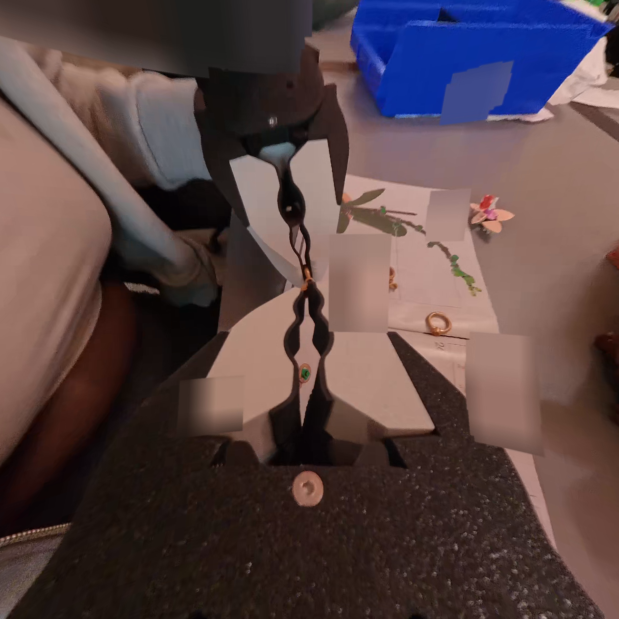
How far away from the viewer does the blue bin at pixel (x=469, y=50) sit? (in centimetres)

33.6 cm

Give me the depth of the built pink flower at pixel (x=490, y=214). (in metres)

0.272 m

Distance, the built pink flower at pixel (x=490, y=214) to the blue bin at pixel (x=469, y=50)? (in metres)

0.246 m

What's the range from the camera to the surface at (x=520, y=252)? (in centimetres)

26.0 cm

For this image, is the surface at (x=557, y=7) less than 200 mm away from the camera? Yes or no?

no

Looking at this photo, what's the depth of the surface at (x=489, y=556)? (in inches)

1.6 in

